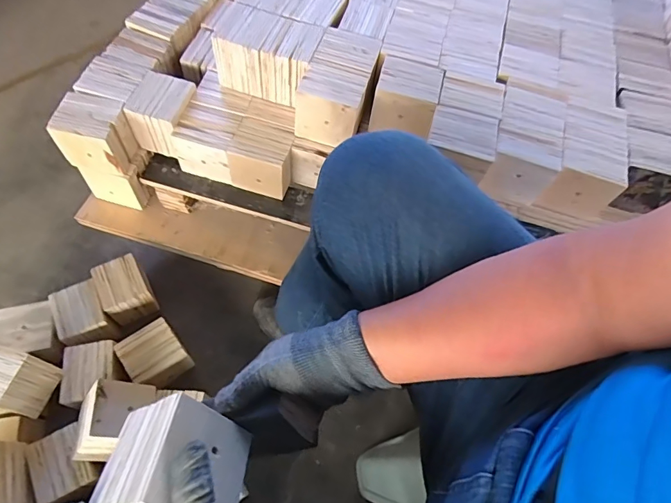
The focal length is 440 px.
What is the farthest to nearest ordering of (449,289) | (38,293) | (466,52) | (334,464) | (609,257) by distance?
1. (38,293)
2. (334,464)
3. (466,52)
4. (449,289)
5. (609,257)

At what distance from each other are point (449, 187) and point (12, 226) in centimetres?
92.7

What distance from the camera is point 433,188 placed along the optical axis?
44.6cm

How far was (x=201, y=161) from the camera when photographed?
2.326 feet

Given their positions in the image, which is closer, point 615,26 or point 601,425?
point 601,425

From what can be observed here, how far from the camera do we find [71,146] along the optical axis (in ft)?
2.192

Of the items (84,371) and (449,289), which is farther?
(84,371)

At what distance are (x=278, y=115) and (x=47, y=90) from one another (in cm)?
77.2

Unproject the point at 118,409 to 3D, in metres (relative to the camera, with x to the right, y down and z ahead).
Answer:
(-0.328, 0.239, 0.657)

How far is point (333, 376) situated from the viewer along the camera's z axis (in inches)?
16.26

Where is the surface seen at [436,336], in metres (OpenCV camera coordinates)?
(0.089, 0.074, 0.381)

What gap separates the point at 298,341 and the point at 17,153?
3.222 feet

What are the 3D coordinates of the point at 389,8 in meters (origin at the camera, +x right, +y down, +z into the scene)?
(0.090, -0.403, 0.721)

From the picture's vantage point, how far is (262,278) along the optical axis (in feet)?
2.486

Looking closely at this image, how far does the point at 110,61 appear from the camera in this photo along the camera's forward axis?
2.333ft

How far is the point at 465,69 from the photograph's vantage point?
671 millimetres

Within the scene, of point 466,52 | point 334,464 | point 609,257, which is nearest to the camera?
point 609,257

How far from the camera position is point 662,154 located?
2.036 feet

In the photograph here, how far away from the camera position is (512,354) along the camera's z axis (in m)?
0.360

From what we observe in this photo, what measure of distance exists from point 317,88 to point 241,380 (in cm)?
41.4

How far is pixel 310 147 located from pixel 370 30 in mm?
210

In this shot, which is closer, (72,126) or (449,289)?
(449,289)

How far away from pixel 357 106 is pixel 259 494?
0.646 m
